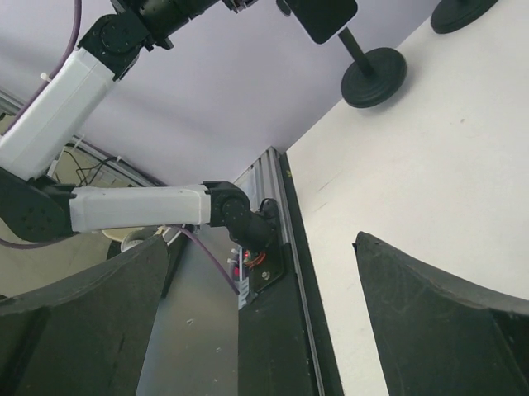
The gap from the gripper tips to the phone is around 15.3 inches.
